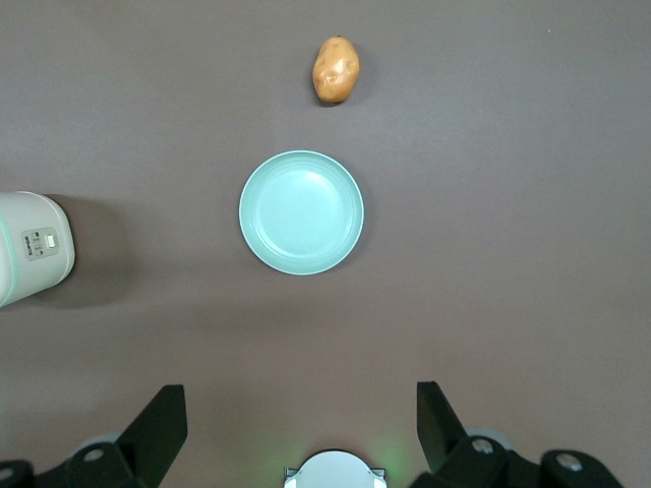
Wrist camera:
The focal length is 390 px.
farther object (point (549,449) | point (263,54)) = point (549,449)
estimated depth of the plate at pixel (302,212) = 640 millimeters
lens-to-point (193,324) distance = 682 millimeters
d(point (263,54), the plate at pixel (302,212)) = 255 millimeters
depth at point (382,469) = 723 millimeters
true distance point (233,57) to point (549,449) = 880 millimeters
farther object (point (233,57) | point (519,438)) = point (519,438)
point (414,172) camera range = 637 millimeters
